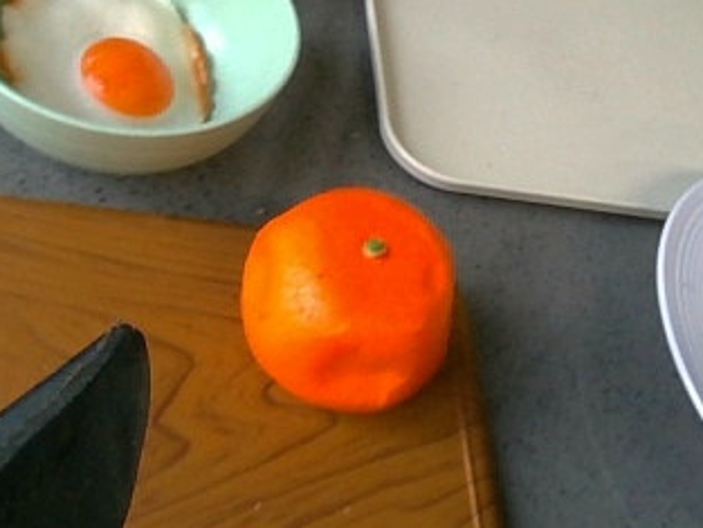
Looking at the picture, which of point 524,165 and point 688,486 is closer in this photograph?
point 688,486

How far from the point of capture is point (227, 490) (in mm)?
290

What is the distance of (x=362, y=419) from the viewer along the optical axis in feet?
1.045

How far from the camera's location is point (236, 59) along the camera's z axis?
382 millimetres

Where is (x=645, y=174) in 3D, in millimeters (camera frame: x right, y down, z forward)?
(153, -46, 455)

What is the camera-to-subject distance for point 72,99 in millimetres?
342

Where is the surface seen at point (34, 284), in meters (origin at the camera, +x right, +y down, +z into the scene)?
(-0.105, 0.006, 0.309)

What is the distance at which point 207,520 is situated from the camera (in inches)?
11.17

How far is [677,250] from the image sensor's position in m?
0.382

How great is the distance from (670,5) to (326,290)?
39.9 centimetres

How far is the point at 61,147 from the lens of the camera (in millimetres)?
314

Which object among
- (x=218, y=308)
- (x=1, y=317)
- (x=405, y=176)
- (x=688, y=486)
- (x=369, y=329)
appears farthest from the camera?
(x=405, y=176)

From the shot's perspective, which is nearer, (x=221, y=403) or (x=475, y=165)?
(x=221, y=403)

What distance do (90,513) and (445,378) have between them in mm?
254

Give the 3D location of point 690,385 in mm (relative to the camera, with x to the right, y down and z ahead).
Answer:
(129, 46, 338)

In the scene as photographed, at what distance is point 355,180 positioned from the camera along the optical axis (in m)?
0.396

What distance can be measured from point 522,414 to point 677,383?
8.1cm

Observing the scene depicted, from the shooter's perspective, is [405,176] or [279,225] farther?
[405,176]

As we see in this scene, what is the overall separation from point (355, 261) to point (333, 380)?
3.8 centimetres

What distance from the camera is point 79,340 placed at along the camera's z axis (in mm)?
303

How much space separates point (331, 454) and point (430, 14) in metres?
0.266

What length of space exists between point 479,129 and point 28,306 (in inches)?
8.99

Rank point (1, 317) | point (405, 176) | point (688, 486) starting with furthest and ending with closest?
point (405, 176)
point (688, 486)
point (1, 317)
